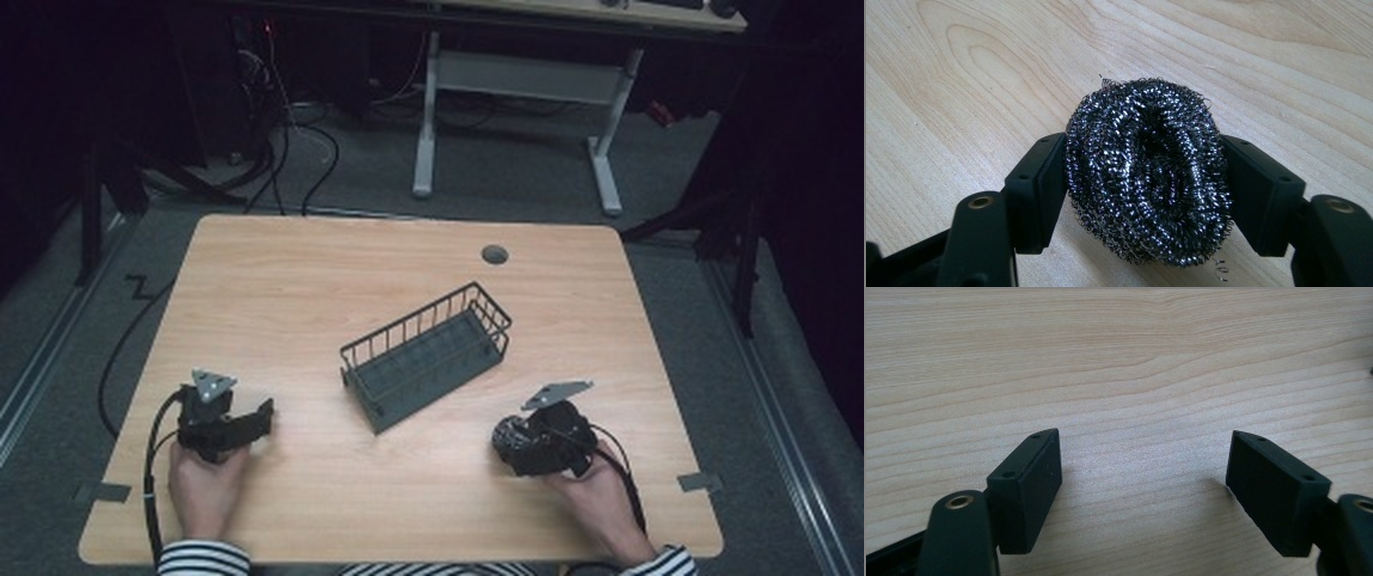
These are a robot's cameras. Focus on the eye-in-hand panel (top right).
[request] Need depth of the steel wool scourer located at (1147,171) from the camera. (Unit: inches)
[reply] 3.2 in from the camera.
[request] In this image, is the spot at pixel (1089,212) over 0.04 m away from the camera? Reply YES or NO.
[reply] YES
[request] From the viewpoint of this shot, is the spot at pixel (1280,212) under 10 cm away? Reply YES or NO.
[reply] YES
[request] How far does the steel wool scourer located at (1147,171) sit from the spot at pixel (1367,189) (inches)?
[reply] Somewhere around 4.2 in.
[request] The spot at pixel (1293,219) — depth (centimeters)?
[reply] 6.8 cm, roughly.
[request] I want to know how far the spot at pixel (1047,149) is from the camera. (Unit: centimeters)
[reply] That's 8.4 cm.
